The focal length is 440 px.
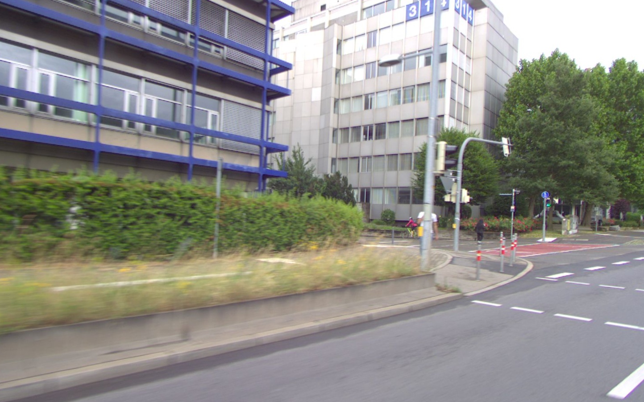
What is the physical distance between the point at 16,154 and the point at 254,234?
796 cm

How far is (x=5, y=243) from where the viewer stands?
30.6ft

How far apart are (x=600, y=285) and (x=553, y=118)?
3020cm

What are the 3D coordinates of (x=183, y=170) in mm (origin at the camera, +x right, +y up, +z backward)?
(-5660, 1222, -17867)

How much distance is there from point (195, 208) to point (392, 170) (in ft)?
117

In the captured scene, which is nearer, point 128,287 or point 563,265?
point 128,287

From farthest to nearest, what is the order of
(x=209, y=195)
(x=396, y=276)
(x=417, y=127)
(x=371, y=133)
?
(x=371, y=133), (x=417, y=127), (x=209, y=195), (x=396, y=276)

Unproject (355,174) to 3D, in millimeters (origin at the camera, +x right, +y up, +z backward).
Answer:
(3652, 2839, -49281)

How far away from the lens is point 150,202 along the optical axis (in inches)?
443

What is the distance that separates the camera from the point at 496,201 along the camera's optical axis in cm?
4429

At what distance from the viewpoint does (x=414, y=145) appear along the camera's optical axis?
44778 mm

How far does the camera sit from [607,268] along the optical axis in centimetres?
1394

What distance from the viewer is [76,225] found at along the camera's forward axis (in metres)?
10.1

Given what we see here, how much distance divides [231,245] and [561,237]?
2664 cm

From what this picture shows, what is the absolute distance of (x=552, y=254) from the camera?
62.0 feet

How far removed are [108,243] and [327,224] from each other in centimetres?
833

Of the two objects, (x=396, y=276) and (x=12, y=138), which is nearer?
(x=396, y=276)

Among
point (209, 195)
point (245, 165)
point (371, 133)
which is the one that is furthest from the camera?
point (371, 133)

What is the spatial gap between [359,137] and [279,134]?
37.3 ft

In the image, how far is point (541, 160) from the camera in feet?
130

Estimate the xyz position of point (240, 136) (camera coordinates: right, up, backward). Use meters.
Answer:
(-3.52, 2.70, -19.05)

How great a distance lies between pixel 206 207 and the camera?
41.0ft

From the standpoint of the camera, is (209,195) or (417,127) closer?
(209,195)
